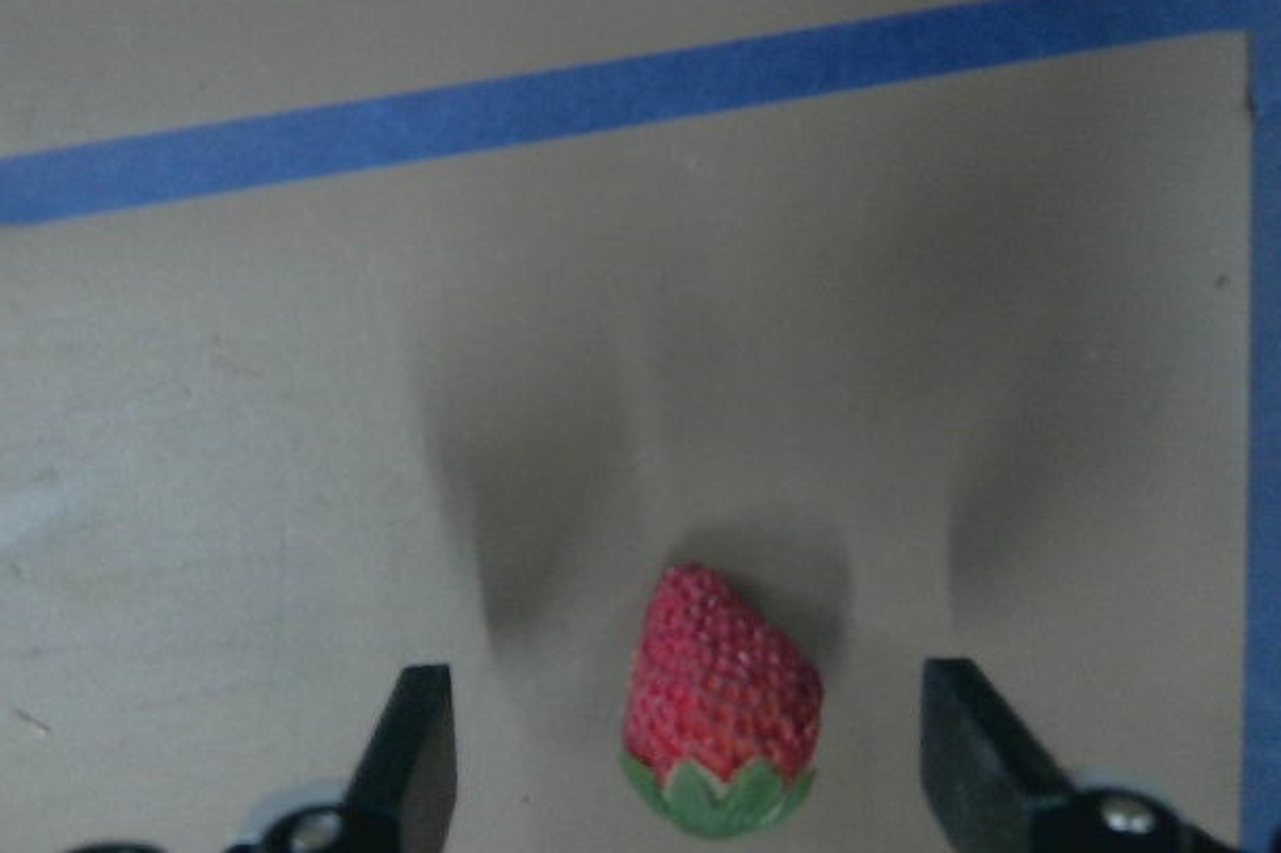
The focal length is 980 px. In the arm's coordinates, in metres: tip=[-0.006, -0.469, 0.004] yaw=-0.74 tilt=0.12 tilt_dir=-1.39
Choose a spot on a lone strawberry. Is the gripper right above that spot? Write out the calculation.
Lone strawberry: pixel (725, 693)
Where the gripper would land: (684, 702)
Error right in the image ~ 0.004 m
Error up in the image ~ 0.009 m
Image right, in the arm's axes = (cos(yaw), sin(yaw)) = (cos(-0.74), sin(-0.74)) = (0.738, -0.674)
Image up, in the arm's axes = (-sin(yaw), cos(yaw)) = (0.674, 0.738)
Move = error right * image right + error up * image up = 0.004 * (0.738, -0.674) + 0.009 * (0.674, 0.738) = (0.009, 0.004) m
New position = tip + move = (-0.006, -0.469) + (0.009, 0.004) = (0.003, -0.465) m
Distance to move = sqrt(0.009**2 + 0.004**2) = 0.010 m
Lined up (within 0.02 m)? 0.010 < 0.02, so yes
